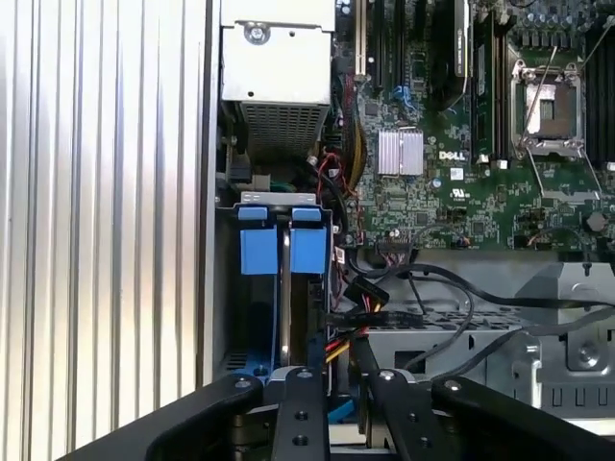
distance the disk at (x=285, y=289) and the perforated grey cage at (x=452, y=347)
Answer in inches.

5.8 inches

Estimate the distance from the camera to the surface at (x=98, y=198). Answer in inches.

14.1 inches

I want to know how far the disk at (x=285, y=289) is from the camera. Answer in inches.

9.0 inches

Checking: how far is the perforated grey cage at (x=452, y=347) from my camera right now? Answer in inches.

11.4 inches

